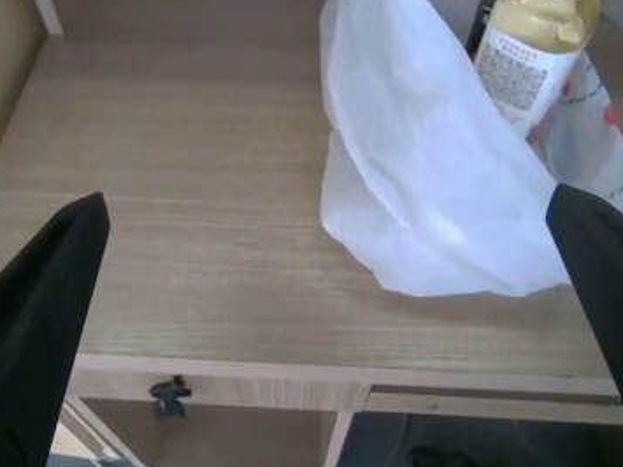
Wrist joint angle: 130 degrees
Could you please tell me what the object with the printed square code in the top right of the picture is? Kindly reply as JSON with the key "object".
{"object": "bottle"}
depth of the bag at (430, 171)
36.4 centimeters.
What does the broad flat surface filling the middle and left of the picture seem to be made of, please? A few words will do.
Wood or wood-effect board
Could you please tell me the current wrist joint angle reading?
The wrist joint angle reads 130 degrees.
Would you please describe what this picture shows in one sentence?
A crumpled white bag lies on a wood-grain surface beside a bottle of yellowish liquid, with two black gripper fingers at the sides and open compartments below.
